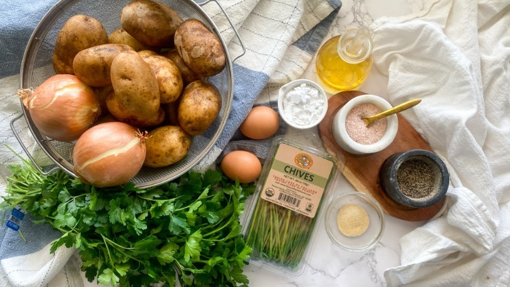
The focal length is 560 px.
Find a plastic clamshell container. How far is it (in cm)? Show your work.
Pixel: (288, 206)
Edge pixels: (271, 271), (304, 144)
Size in pixels = sqrt((304 - 271)**2 + (271 - 144)**2) = 131 px
True size ~ 18.8 cm
Distance from the camera = focal length * true size / size in pixels = 560 * 18.8 / 131 = 80.4 cm
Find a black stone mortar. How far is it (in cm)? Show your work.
Pixel: (393, 183)
Edge pixels: (379, 174), (449, 181)
Size in pixels = sqrt((449 - 379)**2 + (181 - 174)**2) = 70 px
True size ~ 9.6 cm
Distance from the camera = focal length * true size / size in pixels = 560 * 9.6 / 70 = 76.8 cm
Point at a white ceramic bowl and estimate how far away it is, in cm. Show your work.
Pixel: (355, 145)
Edge pixels: (333, 134), (397, 118)
Size in pixels = sqrt((397 - 333)**2 + (134 - 118)**2) = 66 px
True size ~ 9.2 cm
Distance from the camera = focal length * true size / size in pixels = 560 * 9.2 / 66 = 78.1 cm
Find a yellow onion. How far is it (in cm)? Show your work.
Pixel: (62, 107)
Edge pixels: (18, 94), (99, 113)
Size in pixels = sqrt((99 - 18)**2 + (113 - 94)**2) = 83 px
True size ~ 10.1 cm
Distance from the camera = focal length * true size / size in pixels = 560 * 10.1 / 83 = 68.1 cm
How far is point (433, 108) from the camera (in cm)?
80.1
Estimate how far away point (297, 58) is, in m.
0.821
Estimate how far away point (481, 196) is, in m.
0.801
